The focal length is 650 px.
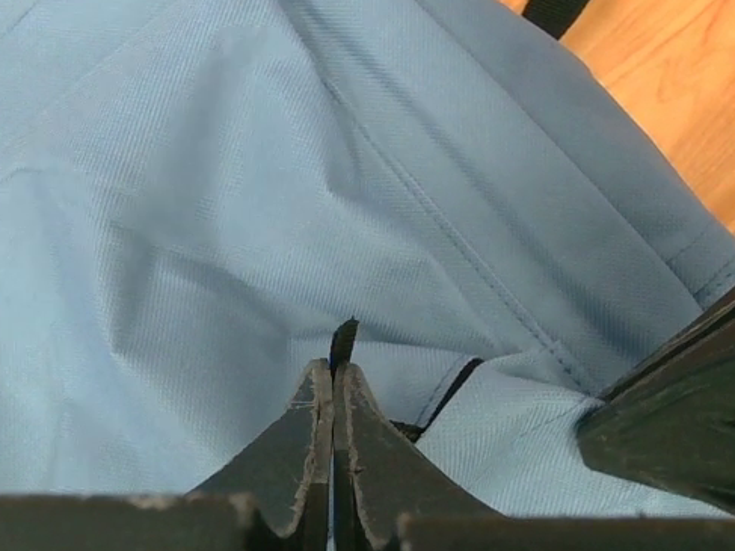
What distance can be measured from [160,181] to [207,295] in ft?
0.119

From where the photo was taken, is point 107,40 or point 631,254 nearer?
point 631,254

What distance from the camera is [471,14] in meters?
0.199

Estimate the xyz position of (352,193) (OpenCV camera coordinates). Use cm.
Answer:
(-0.5, -2.3, 18.7)

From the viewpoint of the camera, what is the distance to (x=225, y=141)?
193 mm

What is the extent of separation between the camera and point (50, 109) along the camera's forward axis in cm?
19.9

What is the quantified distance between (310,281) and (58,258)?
0.075m

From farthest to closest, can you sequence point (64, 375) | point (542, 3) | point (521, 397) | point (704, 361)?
point (542, 3) > point (64, 375) > point (521, 397) > point (704, 361)

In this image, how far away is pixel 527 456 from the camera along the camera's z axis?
0.168 meters

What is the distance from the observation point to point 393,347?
0.182 m

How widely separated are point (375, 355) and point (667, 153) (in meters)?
0.165

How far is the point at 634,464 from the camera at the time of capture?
0.481 feet

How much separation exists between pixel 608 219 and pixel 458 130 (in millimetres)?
49

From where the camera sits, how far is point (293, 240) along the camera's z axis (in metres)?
0.187

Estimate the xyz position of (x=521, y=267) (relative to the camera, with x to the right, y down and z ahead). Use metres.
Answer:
(0.043, -0.002, 0.185)

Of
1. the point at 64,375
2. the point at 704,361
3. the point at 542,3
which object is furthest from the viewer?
the point at 542,3

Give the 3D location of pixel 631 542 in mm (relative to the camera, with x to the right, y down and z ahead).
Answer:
(13, 13, 32)

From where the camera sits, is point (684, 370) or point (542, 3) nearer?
point (684, 370)

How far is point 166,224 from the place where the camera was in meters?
0.189

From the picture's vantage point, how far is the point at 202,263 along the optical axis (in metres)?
0.189

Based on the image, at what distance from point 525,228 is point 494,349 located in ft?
0.116

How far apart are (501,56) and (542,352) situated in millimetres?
88
